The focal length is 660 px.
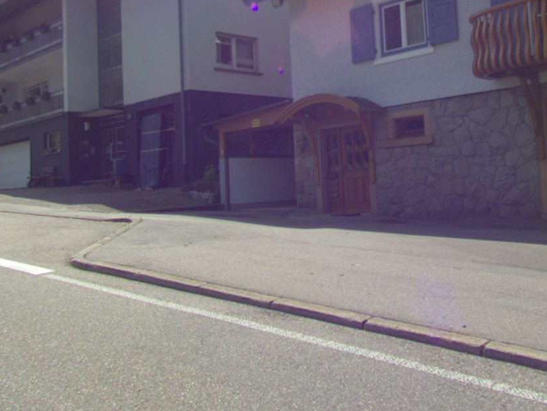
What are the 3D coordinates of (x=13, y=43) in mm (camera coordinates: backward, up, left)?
(-28718, 6866, 11314)

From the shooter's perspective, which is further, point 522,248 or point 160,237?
point 160,237

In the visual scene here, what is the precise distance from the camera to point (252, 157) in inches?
910

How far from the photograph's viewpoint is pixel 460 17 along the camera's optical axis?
1265cm

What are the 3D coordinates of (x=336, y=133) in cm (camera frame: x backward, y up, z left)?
(-1559, 166, -151)

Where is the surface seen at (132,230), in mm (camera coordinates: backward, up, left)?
(-11240, -398, 2343)

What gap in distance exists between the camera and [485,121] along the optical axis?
12.4 meters

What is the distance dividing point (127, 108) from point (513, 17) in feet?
52.5

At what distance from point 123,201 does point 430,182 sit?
9777 mm

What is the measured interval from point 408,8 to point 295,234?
5569 millimetres

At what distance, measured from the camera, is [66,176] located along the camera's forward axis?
2558 cm

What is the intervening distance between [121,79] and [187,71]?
4528 millimetres

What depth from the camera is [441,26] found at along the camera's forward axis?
1295 cm

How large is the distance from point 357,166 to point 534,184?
5.85 m

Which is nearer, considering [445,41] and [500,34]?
[500,34]

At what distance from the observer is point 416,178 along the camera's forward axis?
45.0 feet

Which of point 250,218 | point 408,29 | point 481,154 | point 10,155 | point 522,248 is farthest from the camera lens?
point 10,155

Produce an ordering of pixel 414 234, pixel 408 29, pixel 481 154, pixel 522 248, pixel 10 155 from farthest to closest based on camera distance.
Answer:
pixel 10 155 → pixel 408 29 → pixel 481 154 → pixel 414 234 → pixel 522 248

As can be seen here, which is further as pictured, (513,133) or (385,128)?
(385,128)

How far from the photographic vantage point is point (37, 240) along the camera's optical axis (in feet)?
36.5

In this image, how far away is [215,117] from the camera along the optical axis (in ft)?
72.4

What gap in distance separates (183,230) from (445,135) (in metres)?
5.55

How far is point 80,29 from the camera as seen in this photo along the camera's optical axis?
25790 mm
